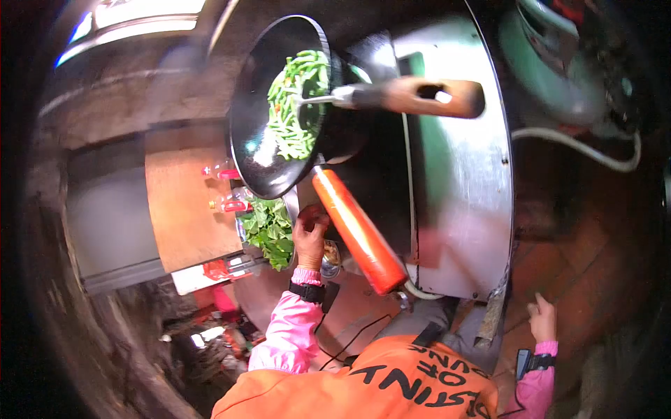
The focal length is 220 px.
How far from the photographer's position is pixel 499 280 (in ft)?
1.141

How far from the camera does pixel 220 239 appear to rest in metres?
0.878

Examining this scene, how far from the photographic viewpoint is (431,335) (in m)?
0.457

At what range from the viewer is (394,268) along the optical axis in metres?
0.177

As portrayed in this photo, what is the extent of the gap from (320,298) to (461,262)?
304 mm

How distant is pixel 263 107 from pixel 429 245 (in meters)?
0.502

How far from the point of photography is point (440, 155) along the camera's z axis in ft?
1.292

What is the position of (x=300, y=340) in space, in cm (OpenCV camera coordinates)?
(-9.5, 24.3, 34.4)

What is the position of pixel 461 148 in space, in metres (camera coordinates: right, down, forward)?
(0.209, -0.120, 0.359)

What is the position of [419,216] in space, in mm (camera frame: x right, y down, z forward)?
(149, 11, 453)

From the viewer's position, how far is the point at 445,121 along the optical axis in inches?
14.64

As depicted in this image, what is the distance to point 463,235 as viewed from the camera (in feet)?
1.271

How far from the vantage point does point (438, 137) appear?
388mm

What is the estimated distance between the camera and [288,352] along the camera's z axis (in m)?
0.283
